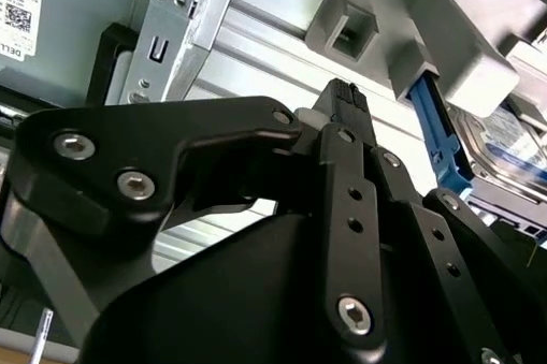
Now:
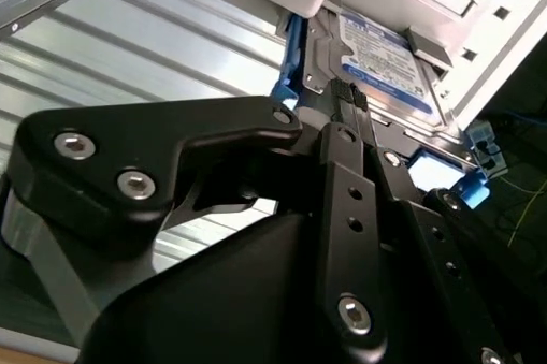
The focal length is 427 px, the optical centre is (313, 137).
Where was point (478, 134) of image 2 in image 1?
hidden
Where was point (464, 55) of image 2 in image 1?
out of view
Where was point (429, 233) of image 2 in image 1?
on the gripper
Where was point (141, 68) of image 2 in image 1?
hidden
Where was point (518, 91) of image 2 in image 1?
hidden
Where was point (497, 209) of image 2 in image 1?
hidden
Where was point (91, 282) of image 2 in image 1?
on the gripper
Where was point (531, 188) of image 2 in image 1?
out of view
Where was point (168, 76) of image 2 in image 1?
hidden
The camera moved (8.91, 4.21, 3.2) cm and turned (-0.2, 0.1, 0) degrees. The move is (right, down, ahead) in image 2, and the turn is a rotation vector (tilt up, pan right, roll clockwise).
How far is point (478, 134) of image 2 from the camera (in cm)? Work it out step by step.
Same point in image 1: hidden, so can't triangulate
Depth by eye: about 134.9 cm
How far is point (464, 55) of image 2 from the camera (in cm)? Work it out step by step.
Same point in image 1: out of view, so can't triangulate
Depth by eye: about 34.8 cm
